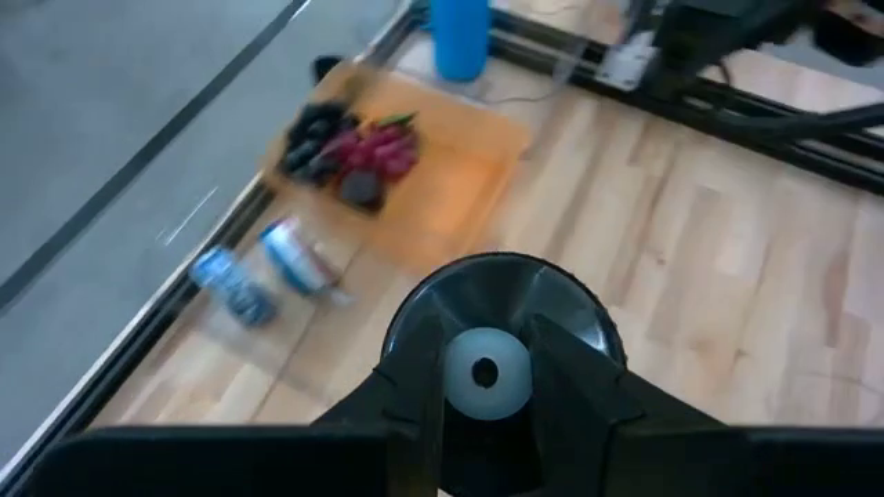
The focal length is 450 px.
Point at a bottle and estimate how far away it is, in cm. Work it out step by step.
Location: (456, 33)
Edge pixels: (434, 40), (488, 40)
Apparent size = 488 − 434 = 54 px
True size ≈ 6.9 cm
Distance = focal length × true size ÷ apparent size = 450 × 6.9 ÷ 54 = 57.5 cm
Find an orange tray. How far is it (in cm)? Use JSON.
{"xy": [424, 228], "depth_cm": 51.8}
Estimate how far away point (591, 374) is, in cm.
7.4
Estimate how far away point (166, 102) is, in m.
1.755
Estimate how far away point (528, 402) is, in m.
0.098
